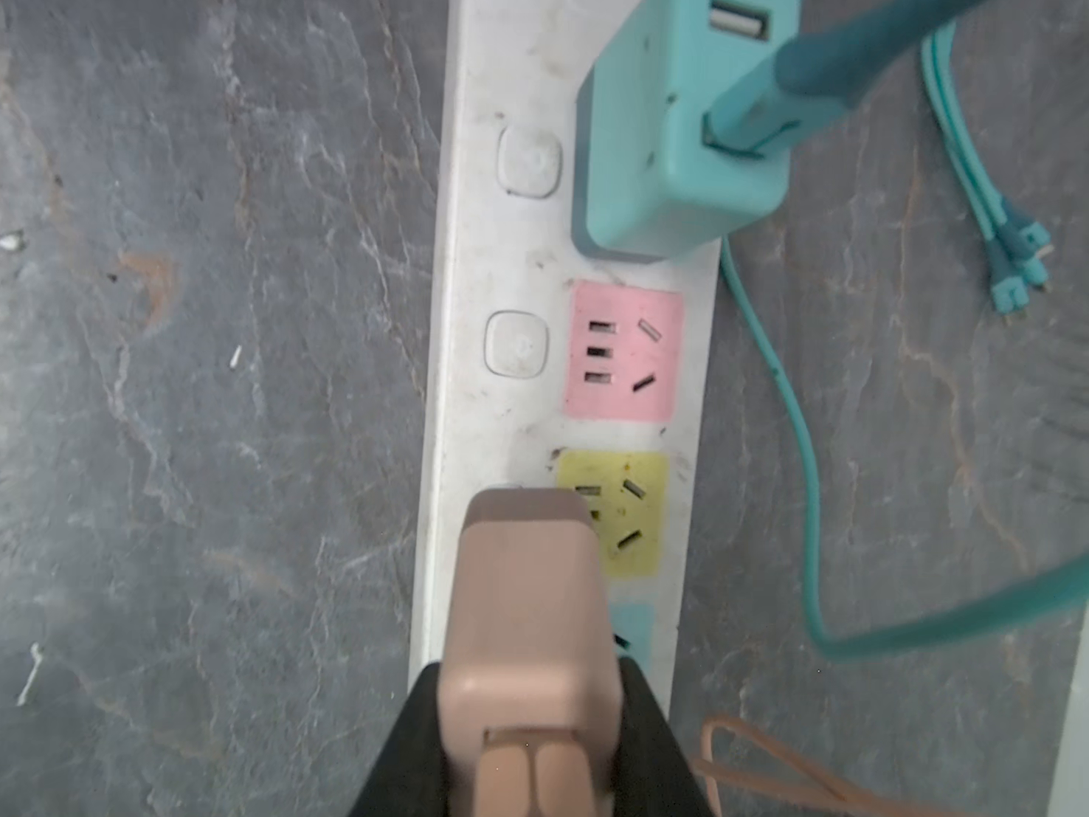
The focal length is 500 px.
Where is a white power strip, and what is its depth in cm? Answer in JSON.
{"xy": [537, 15], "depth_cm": 11.8}
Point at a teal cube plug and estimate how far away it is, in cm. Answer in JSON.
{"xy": [665, 193], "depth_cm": 8.5}
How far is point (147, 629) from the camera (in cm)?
13.5
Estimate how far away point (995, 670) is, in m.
0.25
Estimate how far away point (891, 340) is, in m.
0.20
